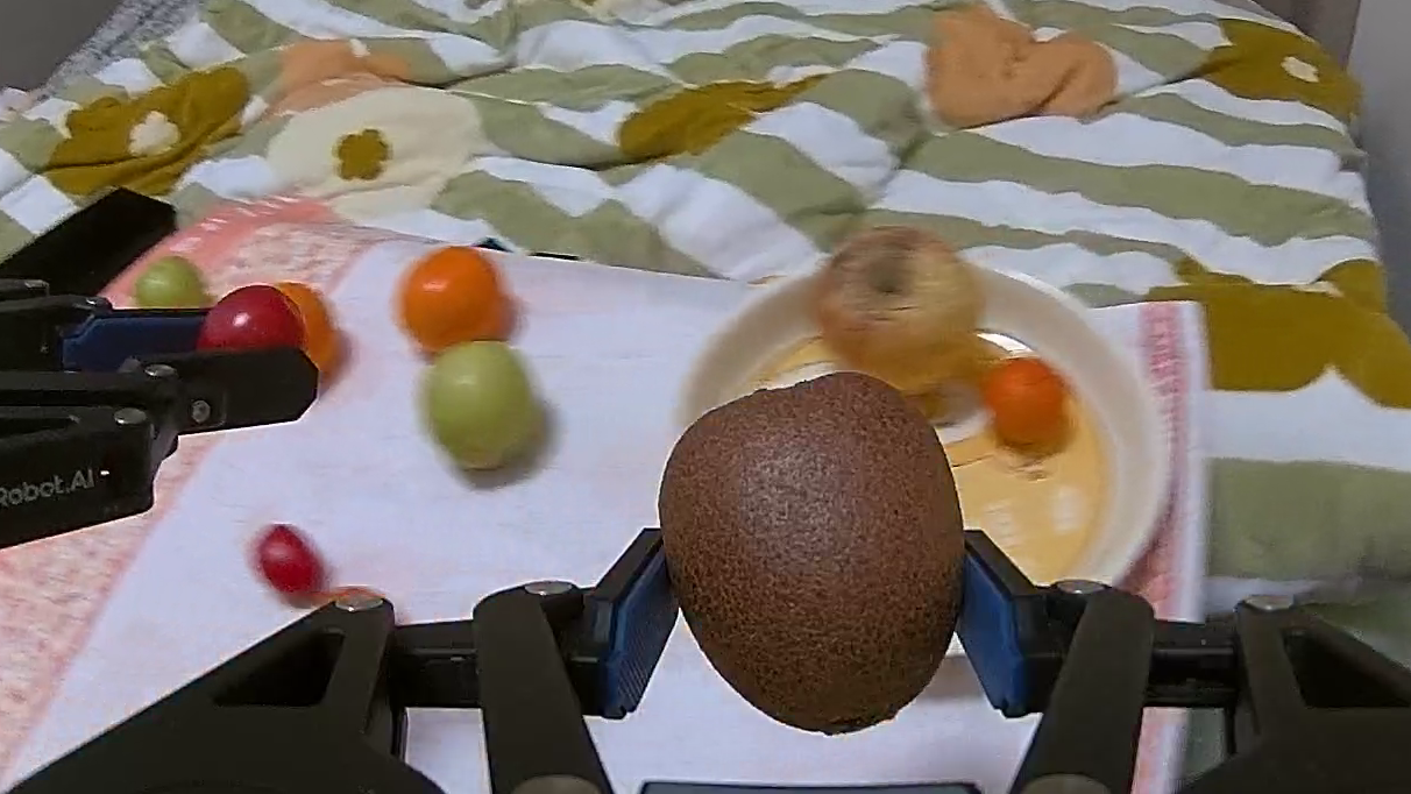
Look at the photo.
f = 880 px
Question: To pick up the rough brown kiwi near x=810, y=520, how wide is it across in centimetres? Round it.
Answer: 4

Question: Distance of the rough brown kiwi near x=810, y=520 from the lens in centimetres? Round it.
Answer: 12

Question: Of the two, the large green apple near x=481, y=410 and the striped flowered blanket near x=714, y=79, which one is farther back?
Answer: striped flowered blanket

